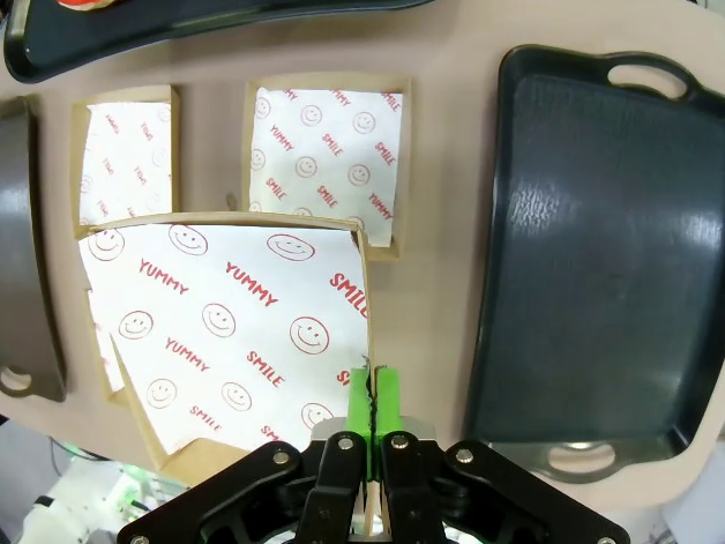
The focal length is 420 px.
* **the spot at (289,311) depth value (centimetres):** 14.8
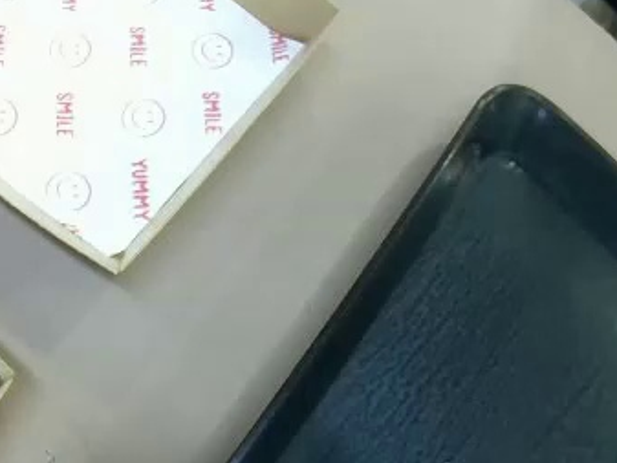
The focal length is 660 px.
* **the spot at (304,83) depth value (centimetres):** 28.9
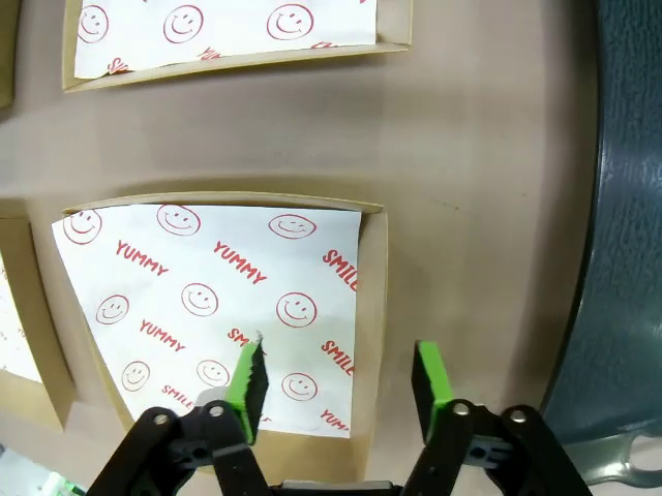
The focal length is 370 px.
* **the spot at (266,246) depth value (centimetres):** 14.8
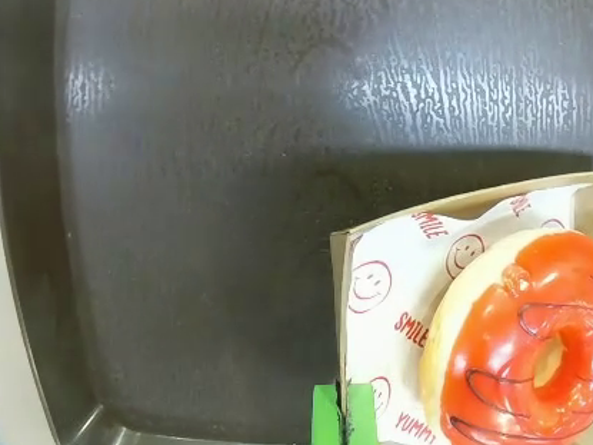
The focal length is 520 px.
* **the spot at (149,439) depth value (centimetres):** 24.8
